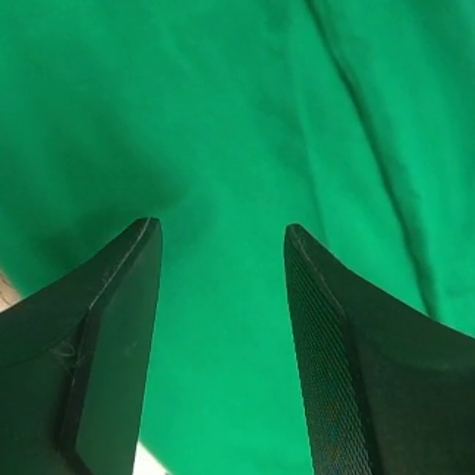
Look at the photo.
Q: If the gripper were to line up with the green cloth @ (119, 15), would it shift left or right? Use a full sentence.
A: To reach the green cloth, the hand has to go left.
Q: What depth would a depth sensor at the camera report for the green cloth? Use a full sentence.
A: From the viewpoint of this photo, the green cloth is 142 mm away.
